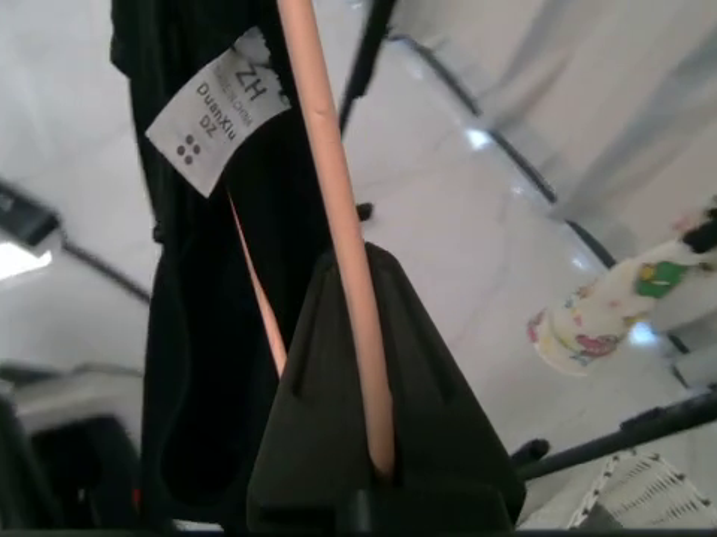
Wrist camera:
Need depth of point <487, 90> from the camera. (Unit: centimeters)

around 166.6 cm

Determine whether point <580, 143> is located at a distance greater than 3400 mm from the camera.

no

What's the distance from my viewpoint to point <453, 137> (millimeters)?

around 1665 mm

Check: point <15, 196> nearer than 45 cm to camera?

no

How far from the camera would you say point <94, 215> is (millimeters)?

around 1143 mm

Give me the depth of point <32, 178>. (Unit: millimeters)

around 1148 mm

